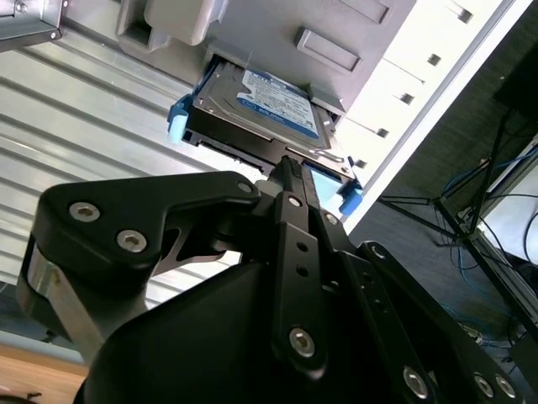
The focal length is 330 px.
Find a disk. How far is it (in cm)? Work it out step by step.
Pixel: (261, 105)
Opposite edges: (199, 92), (337, 143)
Size in pixels = √((337 - 199)² + (143 - 92)²) = 147 px
Actual size ≈ 9.6 cm
Distance from the camera = focal length × actual size / size in pixels = 330 × 9.6 / 147 = 21.6 cm
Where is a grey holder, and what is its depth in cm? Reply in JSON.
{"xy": [270, 34], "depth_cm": 28.7}
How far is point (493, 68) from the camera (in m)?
1.071
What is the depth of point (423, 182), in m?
1.307
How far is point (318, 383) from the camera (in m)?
0.061
